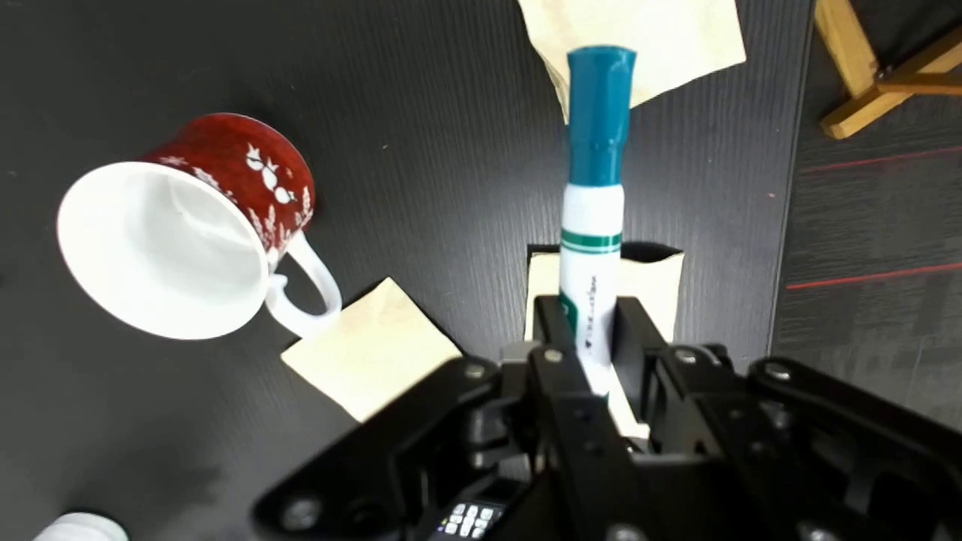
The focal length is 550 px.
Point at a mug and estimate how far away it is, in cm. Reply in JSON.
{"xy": [182, 220], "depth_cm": 32.2}
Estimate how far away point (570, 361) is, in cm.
12.5
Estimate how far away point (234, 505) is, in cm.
49.8
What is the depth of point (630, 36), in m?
0.301
